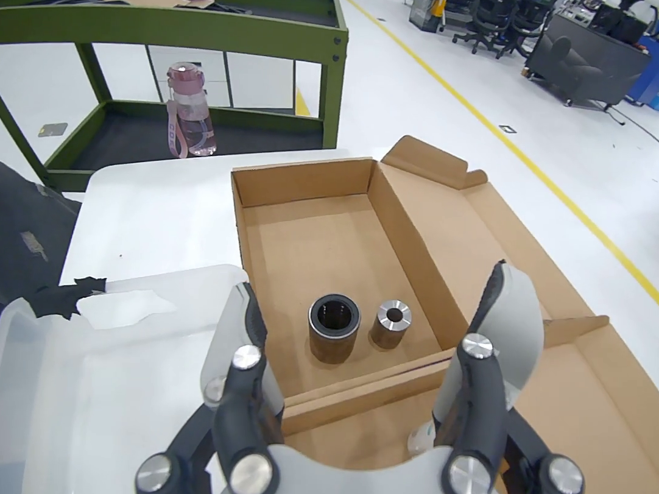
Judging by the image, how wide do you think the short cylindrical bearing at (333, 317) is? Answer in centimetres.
4.7 cm
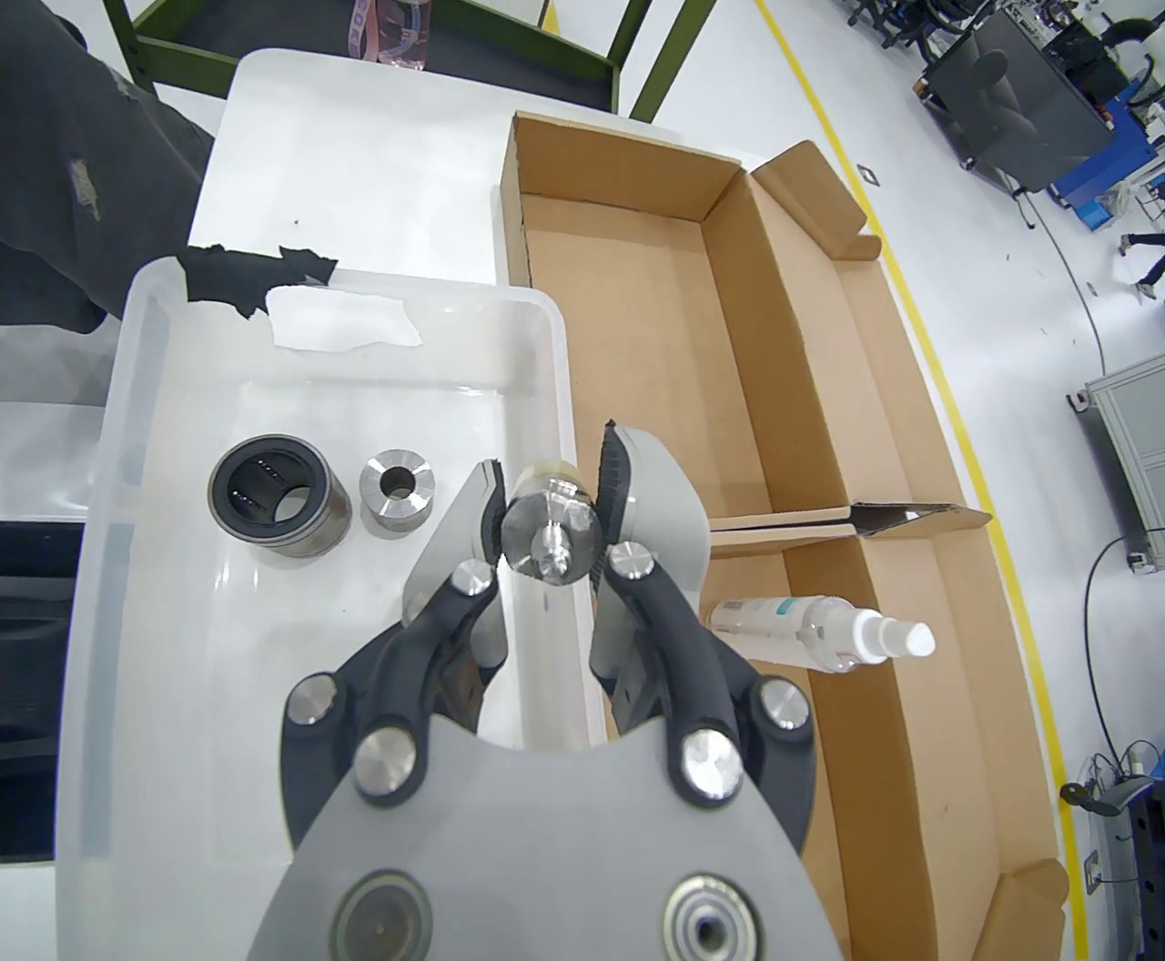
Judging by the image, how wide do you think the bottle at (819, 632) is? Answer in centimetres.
4.0 cm
